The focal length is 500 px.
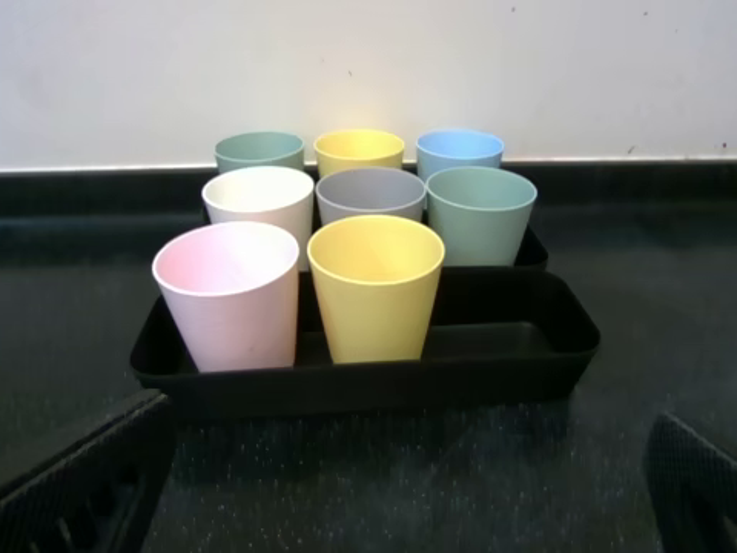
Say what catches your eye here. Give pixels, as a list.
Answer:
- yellow cup (375, 284)
- pink cup (231, 292)

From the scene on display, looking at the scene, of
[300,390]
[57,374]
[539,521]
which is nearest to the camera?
[539,521]

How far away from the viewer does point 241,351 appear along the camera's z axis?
27.1 cm

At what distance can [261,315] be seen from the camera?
26.1 centimetres

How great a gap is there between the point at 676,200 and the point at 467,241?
32.9 cm

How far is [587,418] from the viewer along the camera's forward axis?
28.7cm

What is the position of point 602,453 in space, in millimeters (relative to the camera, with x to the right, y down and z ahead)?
(127, 96, 265)

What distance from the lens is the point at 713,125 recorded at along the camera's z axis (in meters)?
0.502

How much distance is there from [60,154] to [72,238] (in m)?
0.085

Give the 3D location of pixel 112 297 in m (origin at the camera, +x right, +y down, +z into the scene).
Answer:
(-0.202, 0.016, 0.399)

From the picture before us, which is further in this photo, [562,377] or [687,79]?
[687,79]

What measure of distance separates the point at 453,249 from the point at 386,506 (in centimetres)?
18.1

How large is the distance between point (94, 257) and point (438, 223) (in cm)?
31.2

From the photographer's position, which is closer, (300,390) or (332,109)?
(300,390)

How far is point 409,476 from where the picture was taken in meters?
0.256

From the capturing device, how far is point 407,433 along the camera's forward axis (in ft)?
0.919

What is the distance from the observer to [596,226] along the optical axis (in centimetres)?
51.2

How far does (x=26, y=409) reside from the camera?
299 mm
